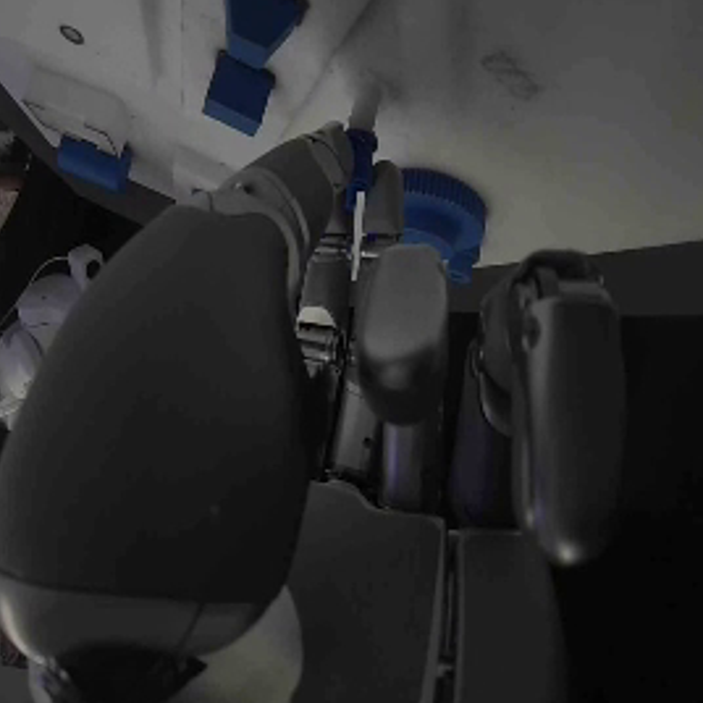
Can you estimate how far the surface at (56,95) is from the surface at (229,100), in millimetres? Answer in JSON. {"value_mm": 152}
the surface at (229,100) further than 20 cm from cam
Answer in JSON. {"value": false}
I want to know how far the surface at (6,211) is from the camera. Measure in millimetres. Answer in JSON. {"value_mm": 939}
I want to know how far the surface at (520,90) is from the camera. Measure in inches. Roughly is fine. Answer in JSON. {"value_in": 4}
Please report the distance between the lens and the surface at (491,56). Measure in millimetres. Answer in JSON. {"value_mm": 95}
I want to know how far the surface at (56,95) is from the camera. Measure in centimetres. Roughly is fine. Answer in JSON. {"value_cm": 15}
